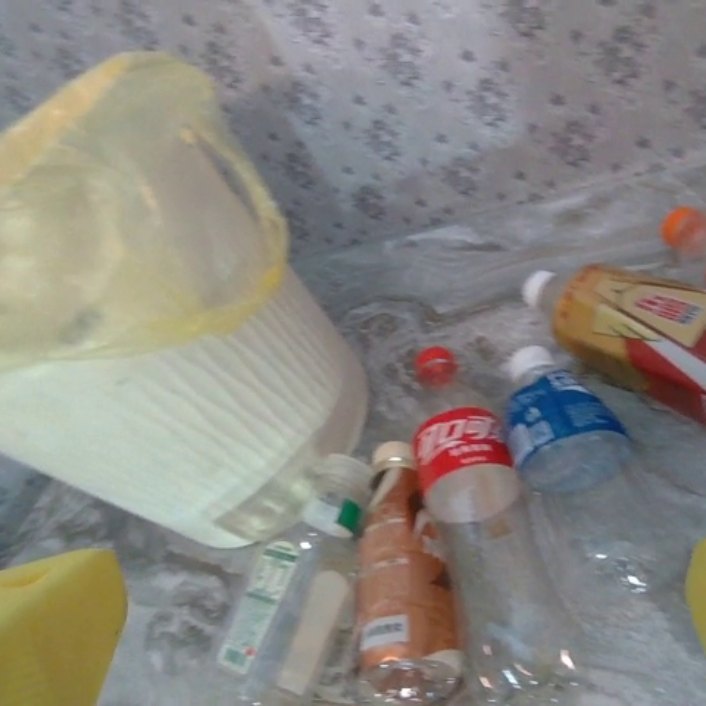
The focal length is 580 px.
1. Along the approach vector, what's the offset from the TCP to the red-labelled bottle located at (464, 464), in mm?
208 mm
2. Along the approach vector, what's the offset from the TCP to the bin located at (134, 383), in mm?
215 mm
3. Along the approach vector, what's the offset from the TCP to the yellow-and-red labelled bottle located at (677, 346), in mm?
213 mm
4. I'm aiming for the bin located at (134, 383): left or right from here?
left
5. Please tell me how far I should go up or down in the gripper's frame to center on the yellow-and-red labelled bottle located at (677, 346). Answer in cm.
down: 5.7 cm
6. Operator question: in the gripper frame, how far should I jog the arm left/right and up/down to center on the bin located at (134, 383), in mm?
left: 149 mm / down: 80 mm
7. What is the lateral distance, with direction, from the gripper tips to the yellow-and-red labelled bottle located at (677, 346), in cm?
right: 15.1 cm
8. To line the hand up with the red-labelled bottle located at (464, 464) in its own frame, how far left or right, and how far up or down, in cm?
right: 3.8 cm / down: 13.0 cm
